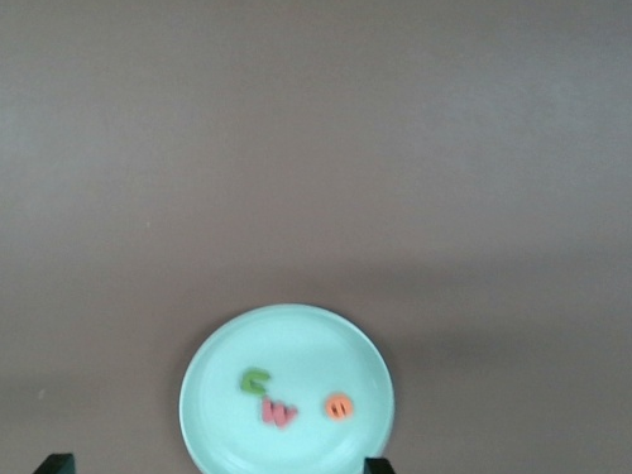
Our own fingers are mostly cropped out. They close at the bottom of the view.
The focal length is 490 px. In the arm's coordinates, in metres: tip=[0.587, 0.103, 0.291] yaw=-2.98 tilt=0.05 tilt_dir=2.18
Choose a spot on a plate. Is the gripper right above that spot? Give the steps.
Plate: at (266, 472)
Where the gripper would land: (234, 303)
Error right in the image ≈ 0.028 m
Error up in the image ≈ -0.169 m
Image right, in the arm's axes = (cos(yaw), sin(yaw)) = (cos(-2.98), sin(-2.98)) = (-0.987, -0.161)
Image up, in the arm's axes = (-sin(yaw), cos(yaw)) = (0.161, -0.987)
Move = error right × image right + error up × image up = 0.028 × (-0.987, -0.161) + (-0.169) × (0.161, -0.987) = (-0.055, 0.162) m
Target = tip + move = (0.587, 0.103) + (-0.055, 0.162) = (0.532, 0.265) m
Length of the move = √((-0.055)² + 0.162²) = 0.171 m
Lined up (within 0.02 m)? 0.171 ≥ 0.02, so no
